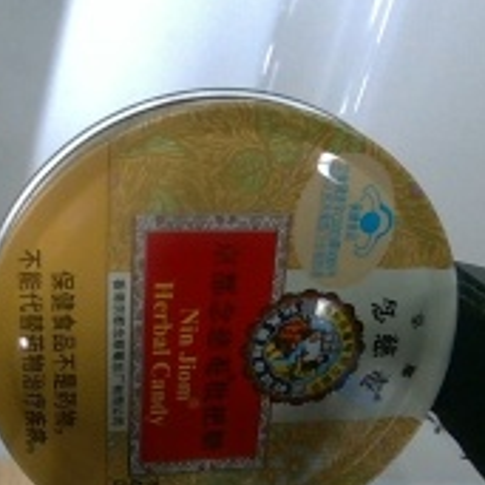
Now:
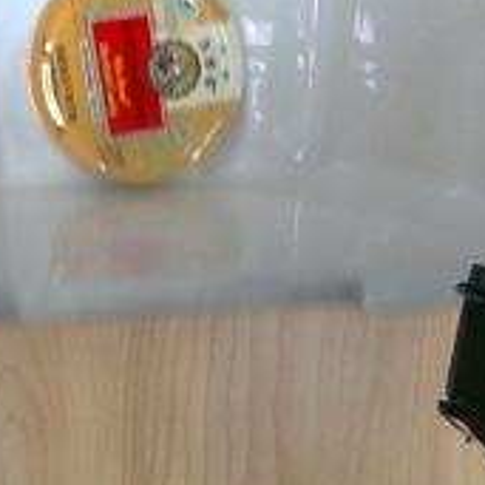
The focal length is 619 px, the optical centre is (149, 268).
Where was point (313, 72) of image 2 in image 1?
hidden
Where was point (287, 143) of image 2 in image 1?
hidden
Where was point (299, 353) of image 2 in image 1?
hidden
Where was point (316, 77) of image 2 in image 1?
hidden
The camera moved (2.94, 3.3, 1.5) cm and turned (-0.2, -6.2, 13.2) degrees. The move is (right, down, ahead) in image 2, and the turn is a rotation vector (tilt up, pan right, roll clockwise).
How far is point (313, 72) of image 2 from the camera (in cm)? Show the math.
In image 1: hidden, so can't triangulate
Depth ≈ 23.1 cm
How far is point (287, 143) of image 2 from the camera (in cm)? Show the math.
In image 1: hidden, so can't triangulate
Depth ≈ 23.6 cm
